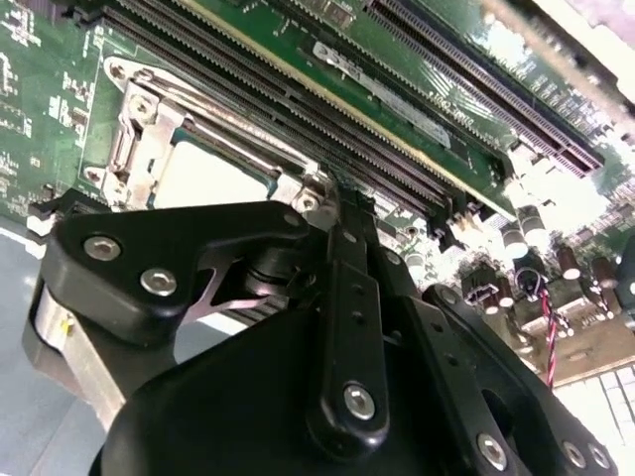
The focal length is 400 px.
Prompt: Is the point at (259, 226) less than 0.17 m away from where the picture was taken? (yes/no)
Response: yes

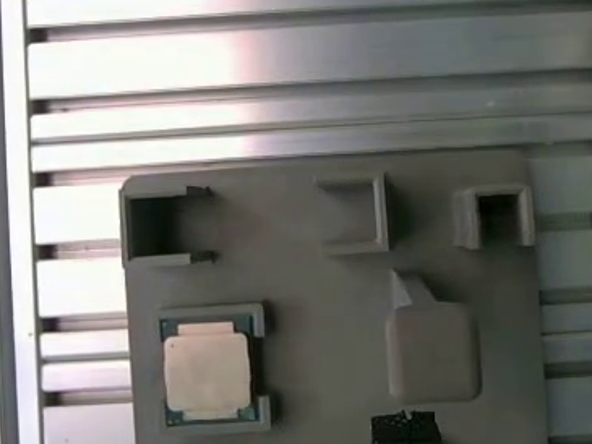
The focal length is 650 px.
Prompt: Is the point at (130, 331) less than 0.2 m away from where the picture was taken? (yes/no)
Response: no

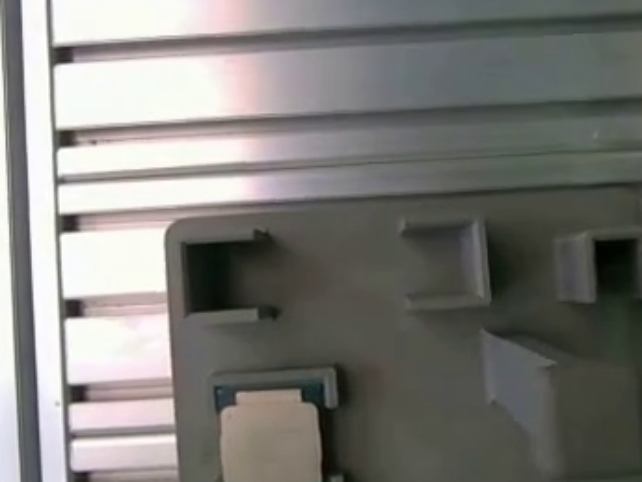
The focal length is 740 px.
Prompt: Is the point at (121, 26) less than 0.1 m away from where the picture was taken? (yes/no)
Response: no

